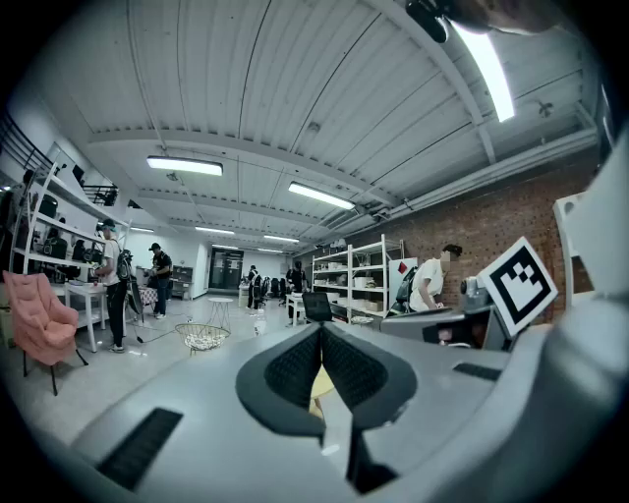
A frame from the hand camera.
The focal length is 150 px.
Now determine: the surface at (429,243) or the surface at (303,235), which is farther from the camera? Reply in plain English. Comparing the surface at (303,235) and the surface at (429,243), the more distant object is the surface at (303,235).
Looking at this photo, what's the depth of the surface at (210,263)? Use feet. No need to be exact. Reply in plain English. By my estimate, the surface at (210,263) is 16 feet from the camera.
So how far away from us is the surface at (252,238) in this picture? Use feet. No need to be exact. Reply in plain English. The z-distance from the camera to the surface at (252,238) is 17 feet.
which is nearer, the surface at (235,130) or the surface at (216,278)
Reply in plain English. Checking the surface at (235,130) against the surface at (216,278), the one with less depth is the surface at (235,130).
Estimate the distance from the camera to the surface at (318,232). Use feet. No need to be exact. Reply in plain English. The surface at (318,232) is at a depth of 17 feet.
